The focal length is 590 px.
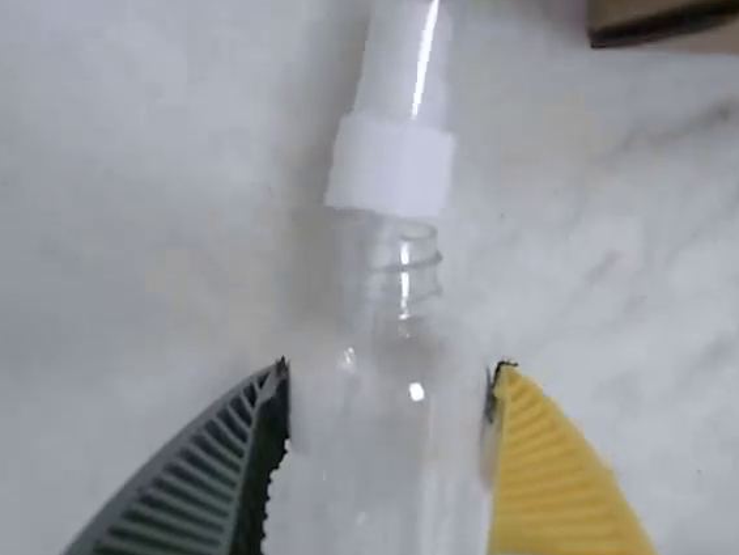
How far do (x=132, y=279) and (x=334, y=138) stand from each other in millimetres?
58

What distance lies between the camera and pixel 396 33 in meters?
0.124

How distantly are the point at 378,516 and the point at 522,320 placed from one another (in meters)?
0.063

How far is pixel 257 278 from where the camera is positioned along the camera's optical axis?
138 millimetres

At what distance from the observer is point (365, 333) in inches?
5.57

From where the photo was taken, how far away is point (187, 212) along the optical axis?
0.440ft

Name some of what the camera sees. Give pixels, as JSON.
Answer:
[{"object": "clear bottle", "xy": [389, 436]}]

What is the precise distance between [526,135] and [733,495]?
0.108 m

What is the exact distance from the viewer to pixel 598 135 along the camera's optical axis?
0.130m

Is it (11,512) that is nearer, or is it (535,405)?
(535,405)

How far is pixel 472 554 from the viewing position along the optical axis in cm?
15.8

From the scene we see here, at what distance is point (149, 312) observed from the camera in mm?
140

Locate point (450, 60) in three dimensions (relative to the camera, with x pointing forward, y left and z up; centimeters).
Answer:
(12.6, -1.7, 4.5)

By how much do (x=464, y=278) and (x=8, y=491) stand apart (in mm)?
131

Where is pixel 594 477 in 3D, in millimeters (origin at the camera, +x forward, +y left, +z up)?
(95, -36, -32)

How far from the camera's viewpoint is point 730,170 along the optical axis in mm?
133
